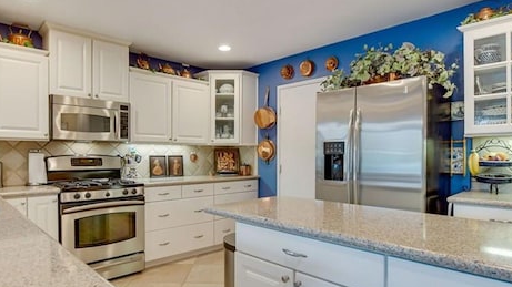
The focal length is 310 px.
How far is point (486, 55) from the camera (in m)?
2.37
